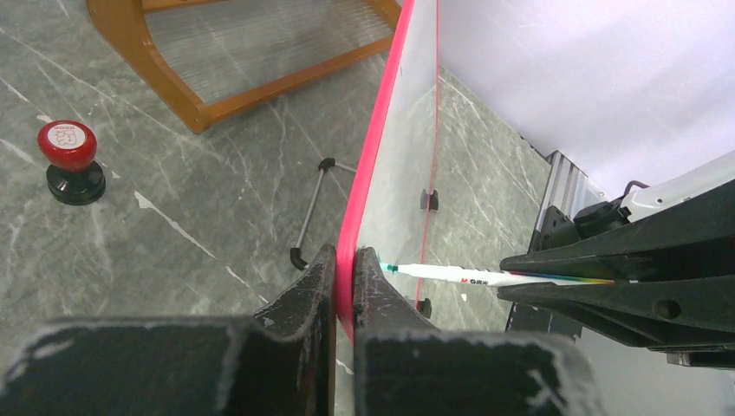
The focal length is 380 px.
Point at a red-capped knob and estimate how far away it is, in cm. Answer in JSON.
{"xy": [68, 140], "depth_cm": 28.1}
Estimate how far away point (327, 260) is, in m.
0.124
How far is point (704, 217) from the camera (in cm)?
15.2
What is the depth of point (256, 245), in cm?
39.1
